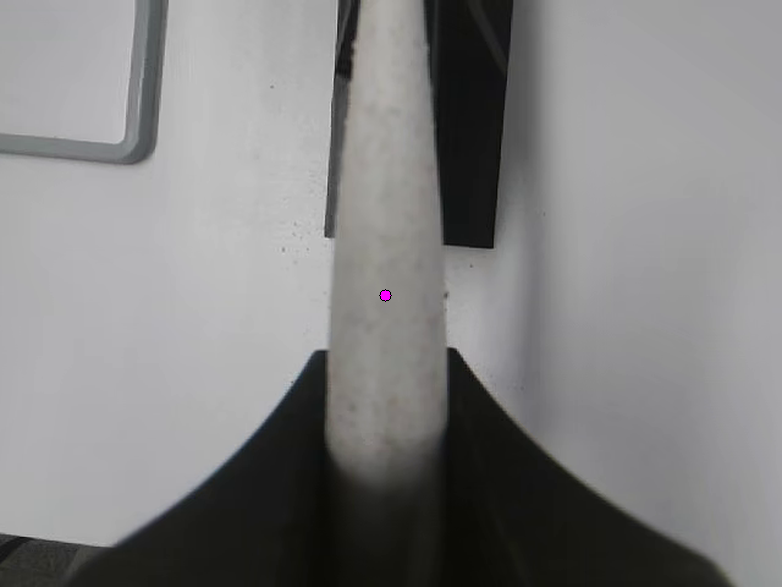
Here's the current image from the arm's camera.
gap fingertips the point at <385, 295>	4.4 cm
